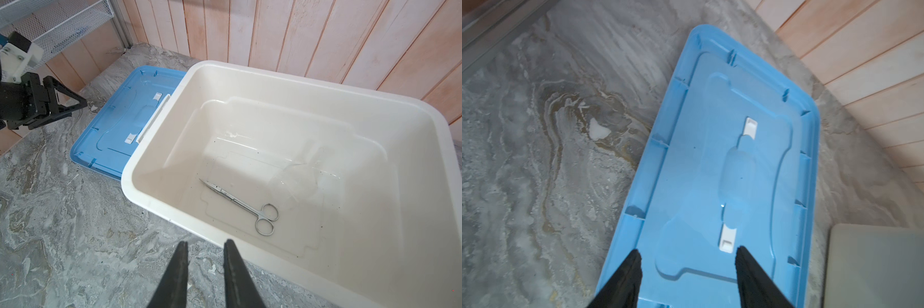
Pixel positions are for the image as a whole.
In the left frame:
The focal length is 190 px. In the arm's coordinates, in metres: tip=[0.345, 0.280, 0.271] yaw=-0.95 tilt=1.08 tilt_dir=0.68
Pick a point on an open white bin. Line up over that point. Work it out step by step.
Open white bin: at (153, 141)
Where the gripper would land: (221, 273)
Offset right in the image ≈ -0.075 m
Offset up in the image ≈ 0.132 m
Image right, in the arm's axes = (cos(yaw), sin(yaw)) = (cos(-0.95), sin(-0.95)) = (0.582, -0.813)
Image up, in the arm's axes = (-sin(yaw), cos(yaw)) = (0.813, 0.582)
Move = offset right × image right + offset up × image up = -0.075 × (0.582, -0.813) + 0.132 × (0.813, 0.582) = (0.064, 0.138) m
Target = tip + move = (0.345, 0.280) + (0.064, 0.138) = (0.409, 0.418) m
Length of the move = √(0.064² + 0.138²) = 0.152 m
Lined up before the move (within 0.02 m)? 0.152 ≥ 0.02, so no
